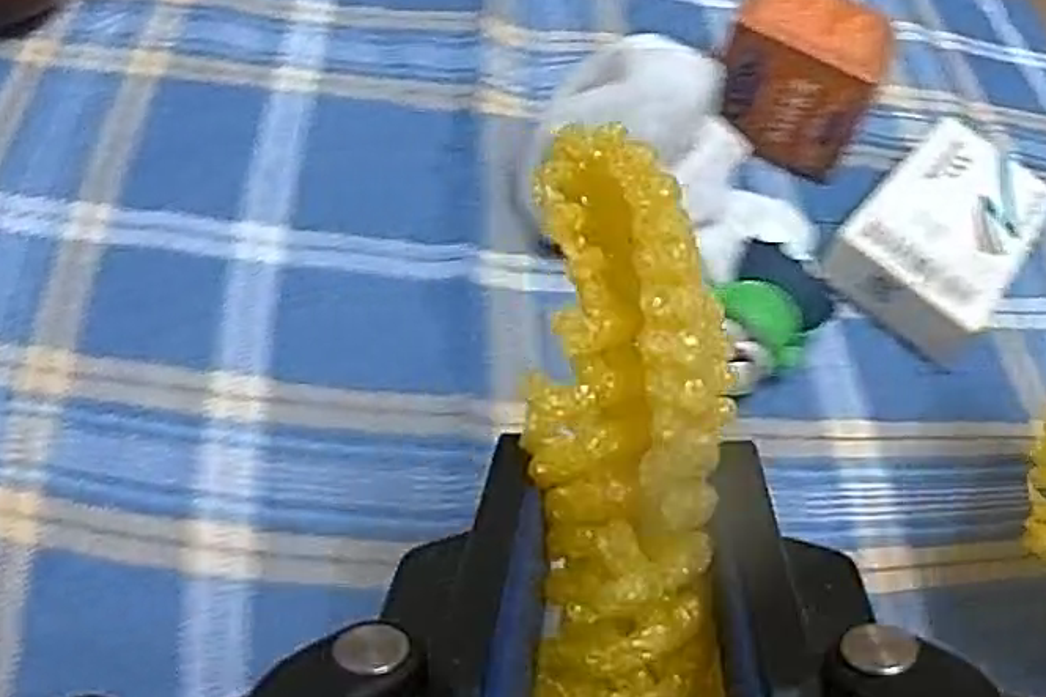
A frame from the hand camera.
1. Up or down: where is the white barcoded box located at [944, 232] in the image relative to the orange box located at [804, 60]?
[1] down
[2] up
[1]
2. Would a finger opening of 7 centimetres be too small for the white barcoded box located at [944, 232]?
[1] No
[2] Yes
[1]
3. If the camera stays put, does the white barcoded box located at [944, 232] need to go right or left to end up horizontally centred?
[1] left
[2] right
[1]
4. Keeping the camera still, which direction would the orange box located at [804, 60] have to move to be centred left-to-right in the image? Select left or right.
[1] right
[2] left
[2]
